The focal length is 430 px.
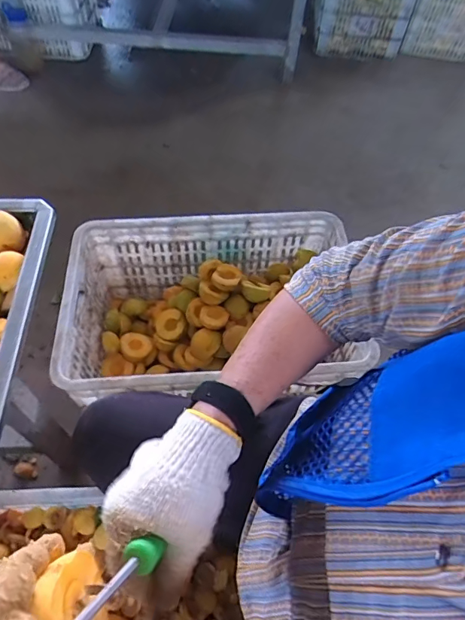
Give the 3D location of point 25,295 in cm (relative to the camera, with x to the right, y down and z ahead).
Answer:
(-25.9, -1.8, 54.2)

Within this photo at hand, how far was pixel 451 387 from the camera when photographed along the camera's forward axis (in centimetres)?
25.0

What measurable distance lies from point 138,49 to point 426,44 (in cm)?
106.3

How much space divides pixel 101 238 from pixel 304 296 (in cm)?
59.2

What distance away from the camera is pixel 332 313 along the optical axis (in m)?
0.368

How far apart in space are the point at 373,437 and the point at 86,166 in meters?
1.294

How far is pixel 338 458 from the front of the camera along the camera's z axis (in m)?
0.310

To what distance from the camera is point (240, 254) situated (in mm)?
923

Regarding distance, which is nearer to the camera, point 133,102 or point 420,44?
point 133,102

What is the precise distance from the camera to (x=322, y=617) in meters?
0.308

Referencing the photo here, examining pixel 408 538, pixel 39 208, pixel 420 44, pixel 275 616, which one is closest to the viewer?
pixel 408 538

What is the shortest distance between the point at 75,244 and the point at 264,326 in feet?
1.803

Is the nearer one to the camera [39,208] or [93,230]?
[39,208]

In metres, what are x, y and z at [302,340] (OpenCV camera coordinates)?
(0.059, 0.026, 0.368)

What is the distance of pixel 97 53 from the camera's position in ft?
5.247

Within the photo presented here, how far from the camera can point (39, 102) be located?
4.833ft

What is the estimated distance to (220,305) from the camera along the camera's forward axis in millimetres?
896

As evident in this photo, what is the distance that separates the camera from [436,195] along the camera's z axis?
61.56 inches

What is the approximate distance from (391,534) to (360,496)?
2.9 cm

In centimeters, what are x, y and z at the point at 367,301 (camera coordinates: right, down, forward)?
(10.4, -0.7, 33.4)

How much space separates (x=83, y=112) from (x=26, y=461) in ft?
3.814

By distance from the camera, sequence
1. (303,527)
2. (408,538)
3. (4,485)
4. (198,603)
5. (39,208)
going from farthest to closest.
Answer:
(4,485), (39,208), (198,603), (303,527), (408,538)
